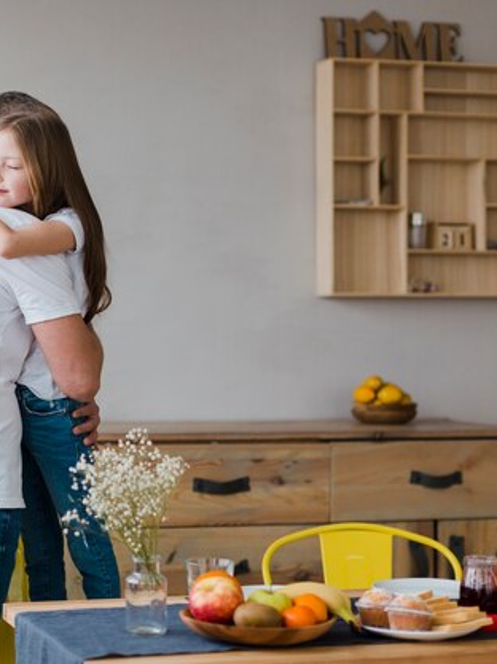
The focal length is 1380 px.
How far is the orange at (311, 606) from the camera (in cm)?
195.8
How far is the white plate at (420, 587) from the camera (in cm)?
230.9
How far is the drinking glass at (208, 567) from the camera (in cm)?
206.6
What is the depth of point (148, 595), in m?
1.959
